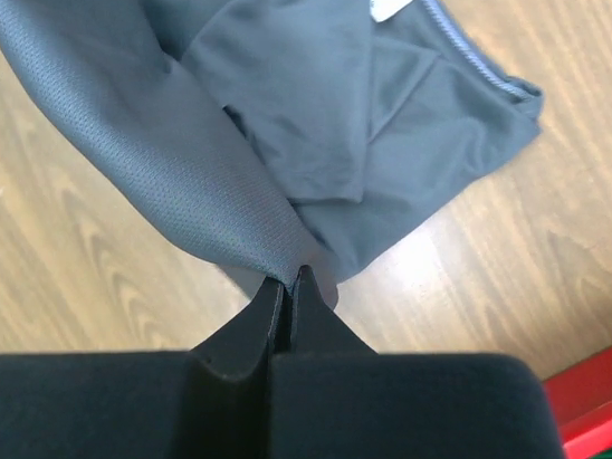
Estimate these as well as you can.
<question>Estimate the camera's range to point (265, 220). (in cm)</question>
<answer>15.1</answer>
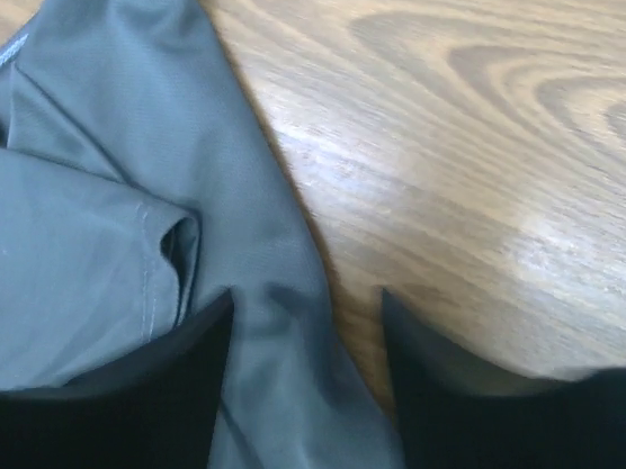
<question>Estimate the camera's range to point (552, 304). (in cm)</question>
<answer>13.8</answer>
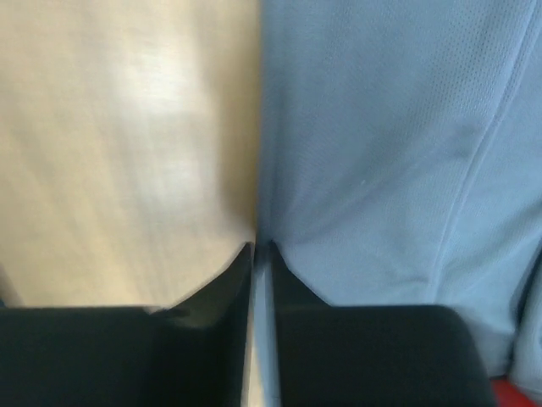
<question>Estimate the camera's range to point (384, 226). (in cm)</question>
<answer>15.8</answer>
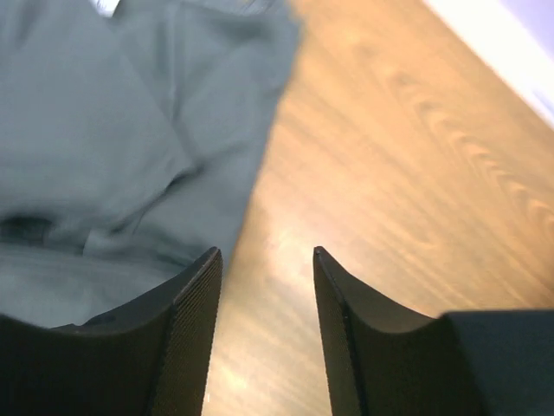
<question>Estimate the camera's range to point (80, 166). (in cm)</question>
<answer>21.6</answer>
